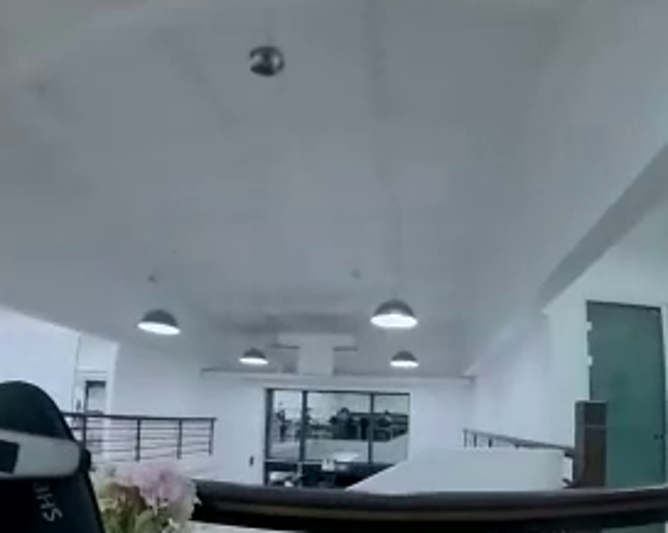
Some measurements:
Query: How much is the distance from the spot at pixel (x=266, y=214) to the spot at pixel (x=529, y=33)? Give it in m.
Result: around 3.04 m
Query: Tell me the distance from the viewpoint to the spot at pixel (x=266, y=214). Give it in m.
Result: around 4.28 m
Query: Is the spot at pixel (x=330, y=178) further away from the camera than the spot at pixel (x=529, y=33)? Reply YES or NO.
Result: YES
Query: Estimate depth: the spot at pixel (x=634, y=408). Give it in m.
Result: around 2.37 m
